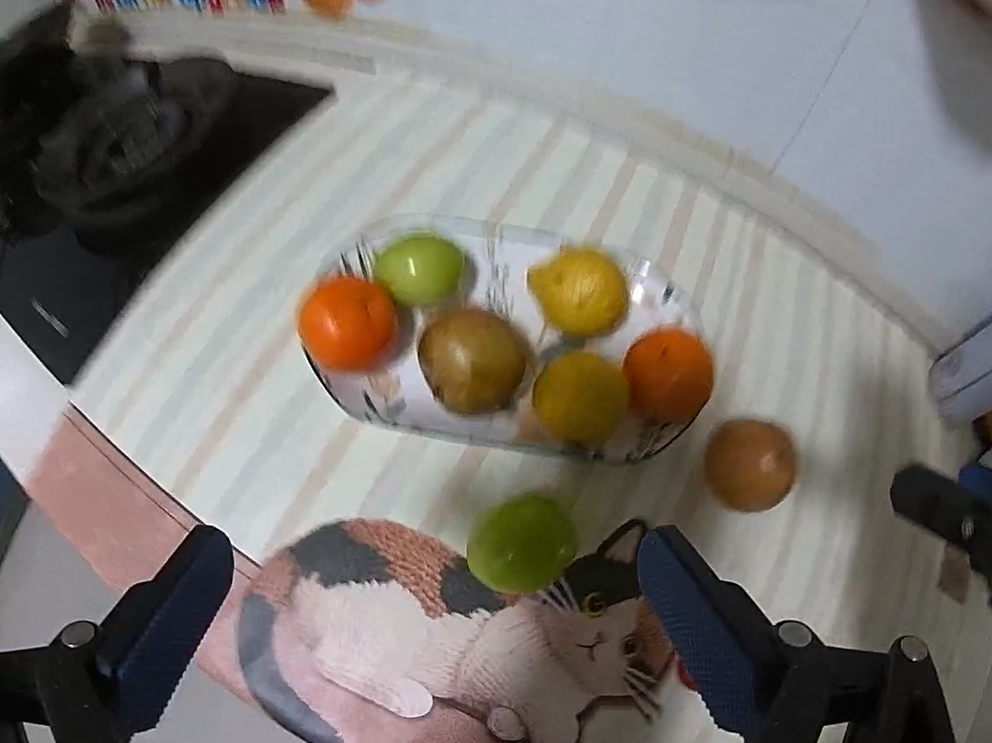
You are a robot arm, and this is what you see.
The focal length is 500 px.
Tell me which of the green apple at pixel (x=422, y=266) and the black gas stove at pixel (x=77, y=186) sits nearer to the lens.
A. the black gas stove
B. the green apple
B.
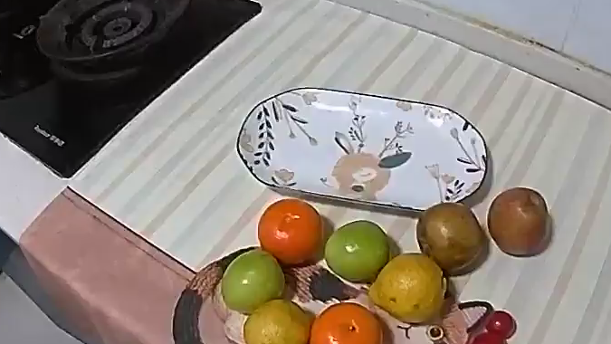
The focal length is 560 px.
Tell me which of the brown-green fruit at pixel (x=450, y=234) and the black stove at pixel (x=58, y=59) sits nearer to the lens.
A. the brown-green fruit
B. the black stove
A.
